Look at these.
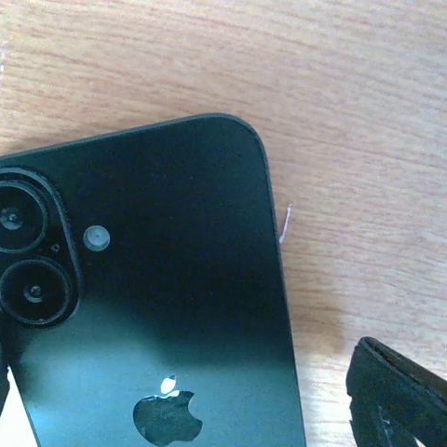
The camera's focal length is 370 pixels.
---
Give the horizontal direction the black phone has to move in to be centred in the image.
right
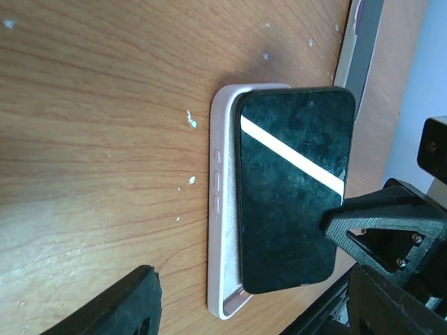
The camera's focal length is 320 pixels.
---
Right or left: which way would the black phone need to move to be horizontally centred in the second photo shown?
left
